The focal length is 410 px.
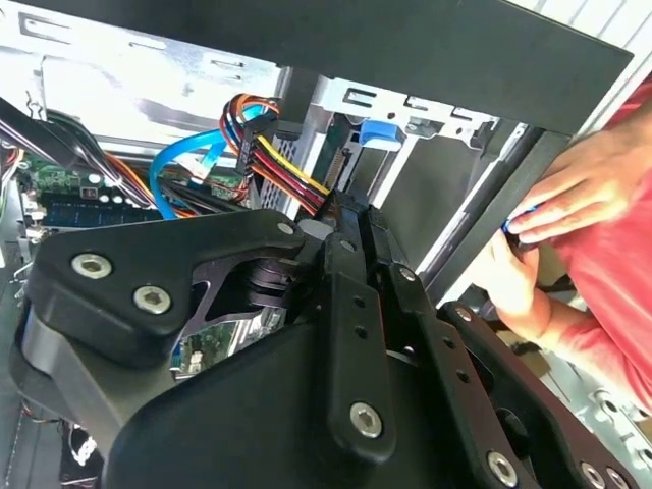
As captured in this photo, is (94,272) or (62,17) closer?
(94,272)

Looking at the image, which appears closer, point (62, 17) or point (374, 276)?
point (62, 17)

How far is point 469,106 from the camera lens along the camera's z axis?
0.150 meters

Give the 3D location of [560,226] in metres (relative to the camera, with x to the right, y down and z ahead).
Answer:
(0.258, -0.016, 0.436)

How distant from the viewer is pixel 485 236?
0.698ft

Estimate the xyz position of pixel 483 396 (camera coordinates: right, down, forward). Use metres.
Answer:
(0.033, 0.032, 0.083)

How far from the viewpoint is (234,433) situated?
0.201 feet

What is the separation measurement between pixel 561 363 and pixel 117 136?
8.975 ft

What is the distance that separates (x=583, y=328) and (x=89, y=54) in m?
0.825

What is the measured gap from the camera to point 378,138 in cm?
16.1

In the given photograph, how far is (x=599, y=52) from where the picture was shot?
0.150 meters

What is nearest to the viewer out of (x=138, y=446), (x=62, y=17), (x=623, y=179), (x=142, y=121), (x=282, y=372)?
(x=138, y=446)

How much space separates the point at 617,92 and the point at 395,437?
1.616ft

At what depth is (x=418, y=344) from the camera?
0.098 metres

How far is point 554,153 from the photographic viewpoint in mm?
181

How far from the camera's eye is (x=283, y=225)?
0.118 m

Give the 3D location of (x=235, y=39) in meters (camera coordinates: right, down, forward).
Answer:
(-0.025, -0.056, 0.112)

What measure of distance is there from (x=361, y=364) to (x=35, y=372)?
0.204ft

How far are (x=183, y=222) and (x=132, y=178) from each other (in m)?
0.179

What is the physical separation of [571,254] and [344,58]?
0.744 meters

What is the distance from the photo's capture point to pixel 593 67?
15.4cm

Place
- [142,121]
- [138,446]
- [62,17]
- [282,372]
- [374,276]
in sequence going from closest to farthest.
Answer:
[138,446] → [282,372] → [62,17] → [374,276] → [142,121]

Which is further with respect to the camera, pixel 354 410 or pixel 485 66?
pixel 485 66
